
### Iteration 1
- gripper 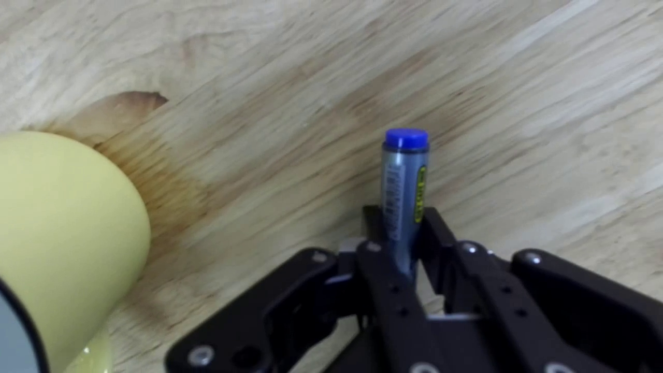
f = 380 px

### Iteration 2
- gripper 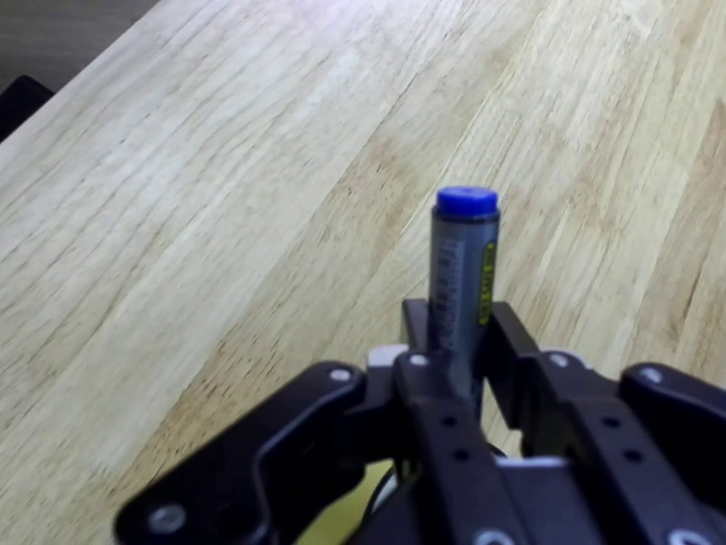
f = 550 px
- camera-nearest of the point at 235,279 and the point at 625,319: the point at 235,279
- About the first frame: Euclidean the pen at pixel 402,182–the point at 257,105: 7.0 centimetres
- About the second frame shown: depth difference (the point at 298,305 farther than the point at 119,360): 4.6 centimetres
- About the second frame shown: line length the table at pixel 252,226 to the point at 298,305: 5.1 centimetres
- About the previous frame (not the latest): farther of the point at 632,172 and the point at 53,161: the point at 632,172
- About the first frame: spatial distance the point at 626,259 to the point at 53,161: 26.9 centimetres
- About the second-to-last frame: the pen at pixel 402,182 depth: 14.9 centimetres
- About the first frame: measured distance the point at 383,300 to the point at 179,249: 12.7 centimetres
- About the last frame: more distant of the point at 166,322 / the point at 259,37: the point at 259,37
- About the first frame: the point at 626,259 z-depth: 20.2 centimetres
